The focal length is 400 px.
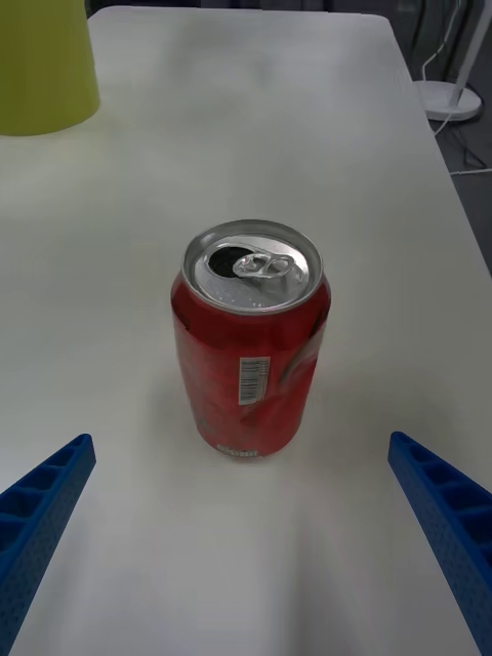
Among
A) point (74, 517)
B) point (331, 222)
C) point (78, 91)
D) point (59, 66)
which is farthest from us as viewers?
point (78, 91)

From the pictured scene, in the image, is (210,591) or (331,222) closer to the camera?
(210,591)

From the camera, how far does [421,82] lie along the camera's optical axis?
2.346 meters

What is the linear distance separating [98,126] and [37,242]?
0.752ft

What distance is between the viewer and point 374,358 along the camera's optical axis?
27.5cm

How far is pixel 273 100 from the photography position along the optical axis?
552mm

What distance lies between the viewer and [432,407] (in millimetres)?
250

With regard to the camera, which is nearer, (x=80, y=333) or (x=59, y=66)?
(x=80, y=333)

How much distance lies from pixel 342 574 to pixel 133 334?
0.196m

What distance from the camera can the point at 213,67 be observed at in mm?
635

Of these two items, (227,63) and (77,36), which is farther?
(227,63)

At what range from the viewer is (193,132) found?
489mm

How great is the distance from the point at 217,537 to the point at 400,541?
0.092 metres

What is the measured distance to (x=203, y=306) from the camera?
0.148 metres

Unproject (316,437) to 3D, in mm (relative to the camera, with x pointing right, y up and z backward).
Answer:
(43, -63, -238)

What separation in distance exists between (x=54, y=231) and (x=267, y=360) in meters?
0.296

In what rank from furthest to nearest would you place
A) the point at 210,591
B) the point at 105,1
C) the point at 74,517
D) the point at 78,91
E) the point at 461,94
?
the point at 461,94 → the point at 105,1 → the point at 78,91 → the point at 74,517 → the point at 210,591

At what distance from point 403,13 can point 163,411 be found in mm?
3745

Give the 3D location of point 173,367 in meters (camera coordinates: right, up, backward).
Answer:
(-0.047, -0.025, -0.270)

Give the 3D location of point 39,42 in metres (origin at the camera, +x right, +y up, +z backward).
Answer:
(-0.218, 0.306, -0.424)

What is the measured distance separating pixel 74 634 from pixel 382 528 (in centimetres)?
15.4

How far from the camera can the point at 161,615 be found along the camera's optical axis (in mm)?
183

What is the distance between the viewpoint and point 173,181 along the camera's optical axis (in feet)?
1.374
